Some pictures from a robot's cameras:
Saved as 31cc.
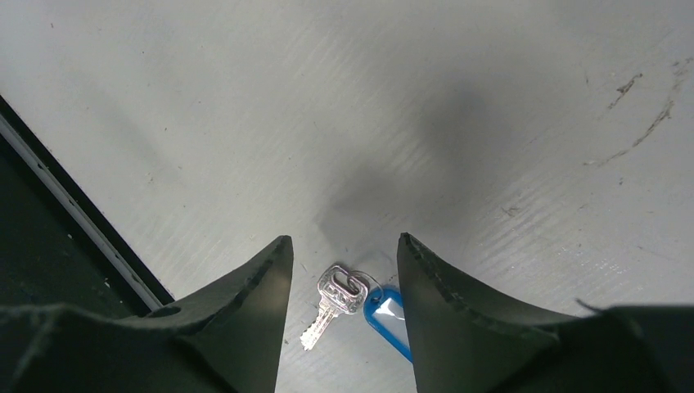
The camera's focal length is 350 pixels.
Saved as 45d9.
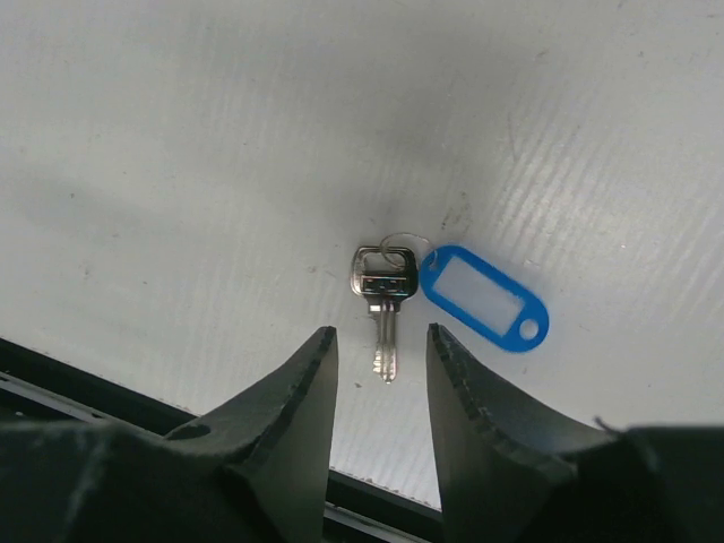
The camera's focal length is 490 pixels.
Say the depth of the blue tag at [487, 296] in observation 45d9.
6.9 inches
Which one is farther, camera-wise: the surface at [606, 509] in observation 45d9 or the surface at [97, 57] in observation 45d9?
The surface at [97, 57] in observation 45d9
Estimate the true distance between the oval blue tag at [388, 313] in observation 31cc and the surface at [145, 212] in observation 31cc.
5.8 inches
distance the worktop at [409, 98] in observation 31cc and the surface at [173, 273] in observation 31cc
6.5 inches
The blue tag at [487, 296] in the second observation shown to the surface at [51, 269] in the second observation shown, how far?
6.8 inches
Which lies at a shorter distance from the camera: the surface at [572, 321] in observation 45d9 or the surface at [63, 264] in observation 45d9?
The surface at [572, 321] in observation 45d9
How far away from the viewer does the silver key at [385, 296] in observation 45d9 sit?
7.0 inches
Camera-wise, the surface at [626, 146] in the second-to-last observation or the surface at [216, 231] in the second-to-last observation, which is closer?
The surface at [626, 146] in the second-to-last observation
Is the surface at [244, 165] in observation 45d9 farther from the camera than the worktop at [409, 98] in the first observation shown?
Yes
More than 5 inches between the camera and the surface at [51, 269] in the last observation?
Yes
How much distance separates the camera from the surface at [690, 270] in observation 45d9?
6.4 inches
